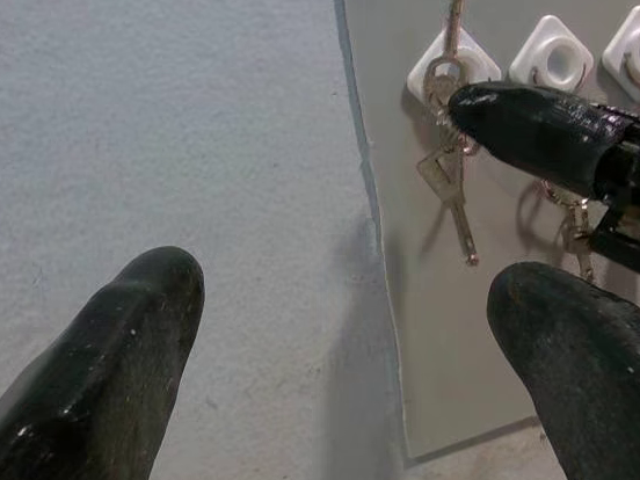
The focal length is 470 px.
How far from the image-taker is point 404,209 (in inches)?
10.18

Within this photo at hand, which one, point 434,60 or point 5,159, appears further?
point 434,60

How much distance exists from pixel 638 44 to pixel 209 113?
0.815 feet

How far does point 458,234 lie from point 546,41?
11.8 centimetres

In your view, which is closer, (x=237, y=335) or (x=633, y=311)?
(x=633, y=311)

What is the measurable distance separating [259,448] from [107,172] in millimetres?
167

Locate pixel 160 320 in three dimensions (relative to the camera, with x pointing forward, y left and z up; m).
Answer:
(0.077, 0.026, -0.013)

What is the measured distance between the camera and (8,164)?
0.657 feet

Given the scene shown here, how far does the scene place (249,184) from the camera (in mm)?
235

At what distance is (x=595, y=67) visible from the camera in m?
0.277

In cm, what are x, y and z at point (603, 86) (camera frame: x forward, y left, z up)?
(27.8, -16.7, 9.0)

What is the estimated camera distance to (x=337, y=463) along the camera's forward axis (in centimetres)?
28.0

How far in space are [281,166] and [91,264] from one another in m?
0.101

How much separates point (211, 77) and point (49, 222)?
0.099 meters

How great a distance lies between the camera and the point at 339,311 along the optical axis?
0.858 feet

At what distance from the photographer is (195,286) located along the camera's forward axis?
97 mm

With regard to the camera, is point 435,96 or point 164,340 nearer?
point 164,340

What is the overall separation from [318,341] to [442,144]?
0.415 ft

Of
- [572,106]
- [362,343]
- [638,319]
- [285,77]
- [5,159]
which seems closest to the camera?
[638,319]

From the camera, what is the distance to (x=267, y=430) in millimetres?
262

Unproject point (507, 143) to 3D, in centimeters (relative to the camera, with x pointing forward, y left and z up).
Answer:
(17.8, -7.0, 3.6)

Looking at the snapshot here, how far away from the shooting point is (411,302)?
0.271 m

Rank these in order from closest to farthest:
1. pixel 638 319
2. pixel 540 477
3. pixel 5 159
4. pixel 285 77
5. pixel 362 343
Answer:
1. pixel 638 319
2. pixel 5 159
3. pixel 285 77
4. pixel 362 343
5. pixel 540 477
